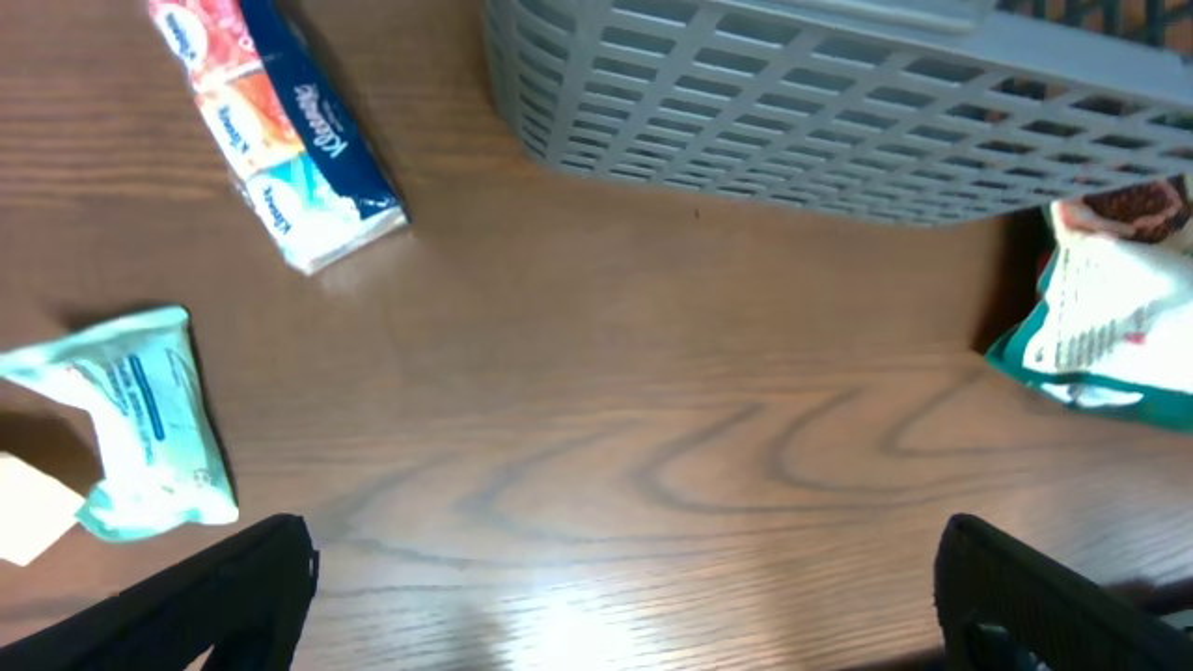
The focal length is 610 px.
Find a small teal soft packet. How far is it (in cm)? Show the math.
Location: (118, 371)
Endpoints: (89, 328), (143, 537)
Span in the image = √((143 − 89)² + (537 − 328)²) = 216 px
Real span ≈ 11.9 cm
Depth = focal length × real span / span in the image = 610 × 11.9 / 216 = 33.6 cm
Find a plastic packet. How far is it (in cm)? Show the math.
Location: (317, 189)
Endpoints: (220, 146), (328, 82)
Span in the image = √((328 − 220)² + (146 − 82)²) = 126 px
Real span ≈ 6.9 cm
Depth = focal length × real span / span in the image = 610 × 6.9 / 126 = 33.4 cm
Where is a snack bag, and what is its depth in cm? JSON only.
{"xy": [1095, 351], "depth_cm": 43.3}
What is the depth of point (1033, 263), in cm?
50.9
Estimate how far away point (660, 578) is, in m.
0.42
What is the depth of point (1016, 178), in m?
0.32
